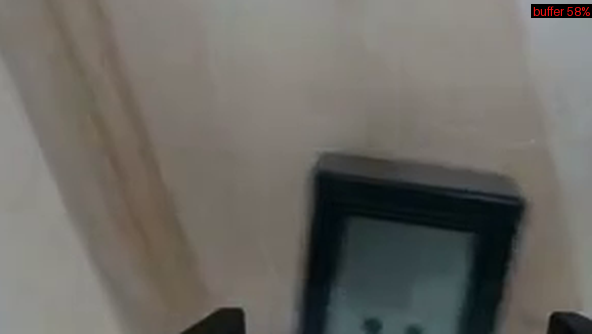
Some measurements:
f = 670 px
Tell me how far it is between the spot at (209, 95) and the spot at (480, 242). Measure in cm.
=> ~5.3 cm
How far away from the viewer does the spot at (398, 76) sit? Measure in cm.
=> ~11.6 cm
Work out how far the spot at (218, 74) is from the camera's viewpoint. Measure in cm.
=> ~11.9 cm
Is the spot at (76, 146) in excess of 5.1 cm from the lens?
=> Yep
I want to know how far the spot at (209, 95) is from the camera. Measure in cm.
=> ~12.0 cm
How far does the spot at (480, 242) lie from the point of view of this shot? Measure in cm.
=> ~10.7 cm
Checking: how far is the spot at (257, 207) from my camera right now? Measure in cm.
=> ~12.4 cm
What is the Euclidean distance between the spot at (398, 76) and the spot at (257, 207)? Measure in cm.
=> ~3.5 cm
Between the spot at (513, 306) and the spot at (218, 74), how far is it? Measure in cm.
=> ~6.9 cm
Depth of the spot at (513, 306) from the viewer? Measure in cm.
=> ~12.4 cm
